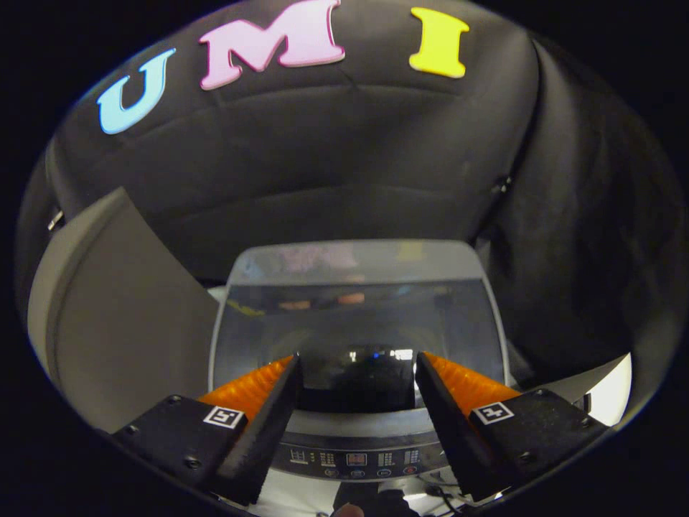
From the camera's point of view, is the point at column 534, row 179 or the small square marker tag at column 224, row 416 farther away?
The point at column 534, row 179, by depth.
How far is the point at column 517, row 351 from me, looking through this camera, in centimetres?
The depth is 73.3 cm.
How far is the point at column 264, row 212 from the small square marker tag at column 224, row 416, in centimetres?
My estimate is 72.6 cm.
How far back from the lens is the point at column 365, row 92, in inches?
Estimated at 16.9 in.
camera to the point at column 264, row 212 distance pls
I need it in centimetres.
That's 71.7 cm.
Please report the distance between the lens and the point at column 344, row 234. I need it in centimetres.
Roughly 83.5 cm from the viewpoint.
